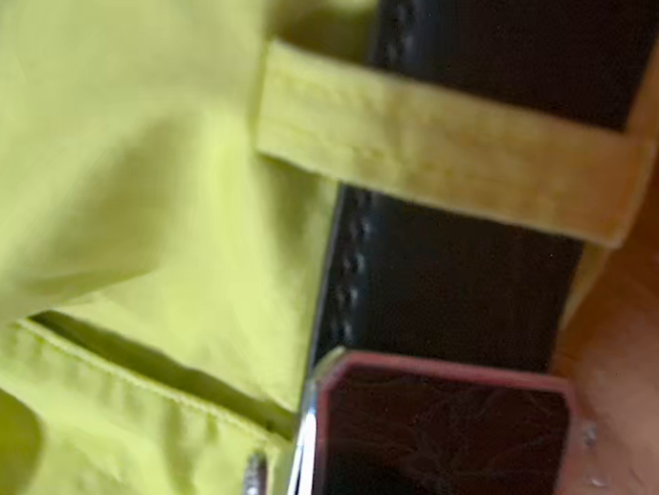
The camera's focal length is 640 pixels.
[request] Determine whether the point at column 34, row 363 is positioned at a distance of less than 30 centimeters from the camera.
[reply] Yes.
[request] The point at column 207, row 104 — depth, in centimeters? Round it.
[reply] 10 centimeters.
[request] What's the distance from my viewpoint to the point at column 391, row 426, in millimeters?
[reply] 79 millimeters.
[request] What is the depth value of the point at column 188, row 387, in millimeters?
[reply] 146 millimeters.
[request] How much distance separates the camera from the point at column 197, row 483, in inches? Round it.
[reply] 6 inches.
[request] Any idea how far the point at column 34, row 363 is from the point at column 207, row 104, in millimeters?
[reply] 89 millimeters.
